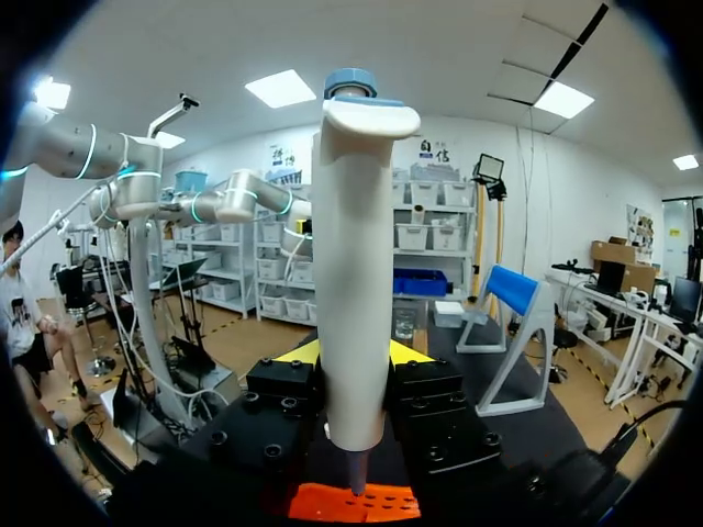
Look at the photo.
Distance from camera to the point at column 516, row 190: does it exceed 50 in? yes
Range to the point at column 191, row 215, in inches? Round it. It's roughly 29 in from the lens.
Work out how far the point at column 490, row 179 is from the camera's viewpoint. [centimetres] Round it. I'd say 175 cm.
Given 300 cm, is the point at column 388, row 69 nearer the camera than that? yes
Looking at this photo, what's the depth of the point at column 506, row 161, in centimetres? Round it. The point at column 506, row 161 sits about 224 cm away.
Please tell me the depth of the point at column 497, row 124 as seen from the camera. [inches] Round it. 87 in or so.
